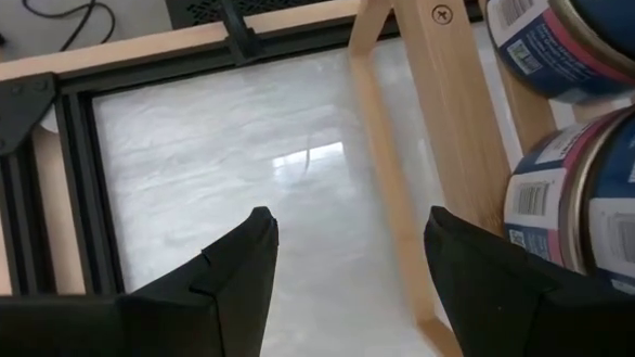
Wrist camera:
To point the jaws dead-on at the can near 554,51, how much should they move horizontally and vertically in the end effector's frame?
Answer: 0.071 m to the right and 0.051 m up
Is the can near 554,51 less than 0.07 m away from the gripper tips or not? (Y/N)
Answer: N
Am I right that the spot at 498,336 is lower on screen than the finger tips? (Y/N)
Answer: Y
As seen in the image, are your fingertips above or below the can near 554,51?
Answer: below
